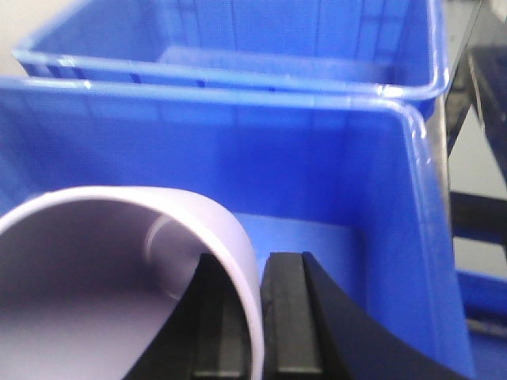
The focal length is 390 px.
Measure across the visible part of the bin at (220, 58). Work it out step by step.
Real span ≈ 41.3 cm
Opposite edges: (17, 58), (445, 58)
Span in the image = 445 - 17 = 428 px
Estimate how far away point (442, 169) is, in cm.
44.8
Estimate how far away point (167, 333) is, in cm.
8.0
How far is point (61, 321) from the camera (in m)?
0.124
